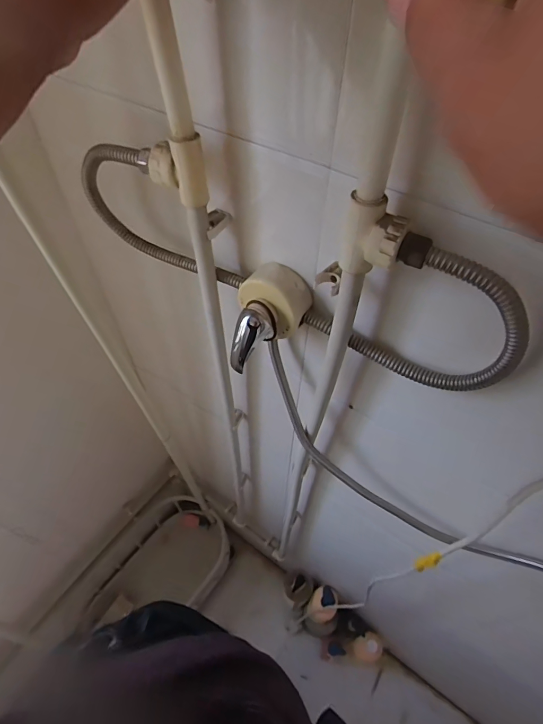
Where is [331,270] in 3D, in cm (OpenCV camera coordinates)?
(5.8, -8.9, 38.8)

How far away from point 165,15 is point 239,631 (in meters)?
1.67

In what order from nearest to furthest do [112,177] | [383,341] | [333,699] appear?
1. [383,341]
2. [112,177]
3. [333,699]

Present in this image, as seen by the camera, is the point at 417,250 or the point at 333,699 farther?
the point at 333,699

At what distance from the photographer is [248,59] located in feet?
1.06

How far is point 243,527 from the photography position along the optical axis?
48.64 inches

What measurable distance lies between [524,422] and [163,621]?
571 mm

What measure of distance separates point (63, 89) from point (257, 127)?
0.30 metres

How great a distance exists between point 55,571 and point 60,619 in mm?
211

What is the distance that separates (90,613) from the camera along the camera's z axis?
131.5cm

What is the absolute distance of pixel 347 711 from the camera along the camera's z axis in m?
1.27

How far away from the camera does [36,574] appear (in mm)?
1041

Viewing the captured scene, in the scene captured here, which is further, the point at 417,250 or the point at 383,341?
the point at 383,341

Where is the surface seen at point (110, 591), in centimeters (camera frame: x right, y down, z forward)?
(-55.4, 78.8, 136.7)

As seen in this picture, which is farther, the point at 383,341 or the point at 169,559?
the point at 169,559

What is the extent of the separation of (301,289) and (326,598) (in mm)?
1066

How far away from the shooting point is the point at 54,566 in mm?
1080

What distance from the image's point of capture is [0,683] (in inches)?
39.90

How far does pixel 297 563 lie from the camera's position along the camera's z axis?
51.82 inches

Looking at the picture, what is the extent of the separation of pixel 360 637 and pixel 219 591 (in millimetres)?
538

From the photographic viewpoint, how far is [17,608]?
3.365 ft

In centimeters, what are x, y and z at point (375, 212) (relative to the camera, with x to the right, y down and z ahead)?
(7.7, -11.1, 29.9)

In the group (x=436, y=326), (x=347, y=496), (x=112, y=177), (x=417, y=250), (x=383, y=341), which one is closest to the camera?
(x=417, y=250)
